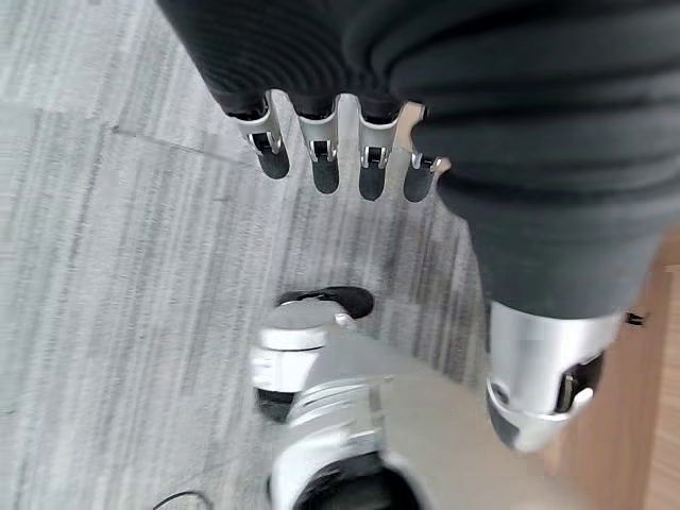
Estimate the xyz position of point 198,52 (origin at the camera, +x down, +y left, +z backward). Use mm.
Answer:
(-53, 36, -79)

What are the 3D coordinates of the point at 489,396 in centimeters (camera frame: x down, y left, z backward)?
(3.4, -3.9, -9.2)

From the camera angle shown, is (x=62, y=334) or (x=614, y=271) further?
(x=62, y=334)

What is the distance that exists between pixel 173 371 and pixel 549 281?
62.9 cm

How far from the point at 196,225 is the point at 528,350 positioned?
60.2 cm

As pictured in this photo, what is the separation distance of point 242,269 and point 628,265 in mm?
589

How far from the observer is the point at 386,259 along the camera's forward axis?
0.653 meters

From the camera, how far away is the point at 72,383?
0.534 m

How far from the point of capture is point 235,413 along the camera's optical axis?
0.587 meters

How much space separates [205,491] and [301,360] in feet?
1.486

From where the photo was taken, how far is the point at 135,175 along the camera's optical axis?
0.566m

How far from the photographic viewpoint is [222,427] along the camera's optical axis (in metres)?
0.582

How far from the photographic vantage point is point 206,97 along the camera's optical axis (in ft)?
1.948

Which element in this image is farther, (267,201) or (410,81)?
(267,201)

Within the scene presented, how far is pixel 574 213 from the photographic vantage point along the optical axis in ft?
0.184

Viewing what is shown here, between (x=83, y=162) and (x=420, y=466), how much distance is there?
2.245ft

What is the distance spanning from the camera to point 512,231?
65 mm

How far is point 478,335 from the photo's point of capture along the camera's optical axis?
0.695 meters

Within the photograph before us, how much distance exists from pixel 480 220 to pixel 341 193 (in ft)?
1.926

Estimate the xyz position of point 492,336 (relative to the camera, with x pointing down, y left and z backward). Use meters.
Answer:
(0.016, -0.038, -0.087)

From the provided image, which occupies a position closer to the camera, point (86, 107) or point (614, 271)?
point (614, 271)
